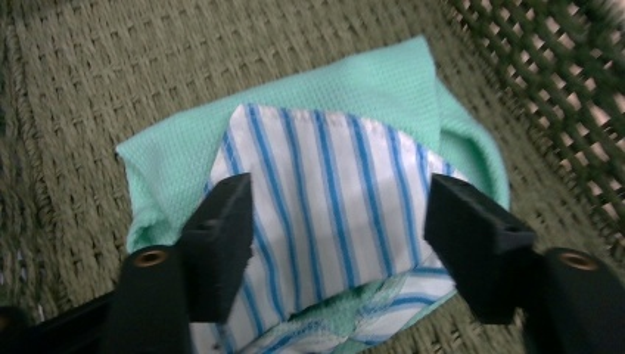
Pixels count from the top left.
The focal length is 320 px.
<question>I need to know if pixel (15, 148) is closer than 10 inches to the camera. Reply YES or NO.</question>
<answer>YES</answer>
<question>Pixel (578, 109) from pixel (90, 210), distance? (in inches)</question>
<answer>9.6</answer>
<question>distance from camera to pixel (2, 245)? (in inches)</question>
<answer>5.4</answer>
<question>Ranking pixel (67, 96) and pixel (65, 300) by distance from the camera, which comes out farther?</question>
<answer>pixel (67, 96)</answer>
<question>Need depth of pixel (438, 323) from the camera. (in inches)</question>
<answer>5.9</answer>
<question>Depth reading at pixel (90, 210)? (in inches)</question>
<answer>6.5</answer>
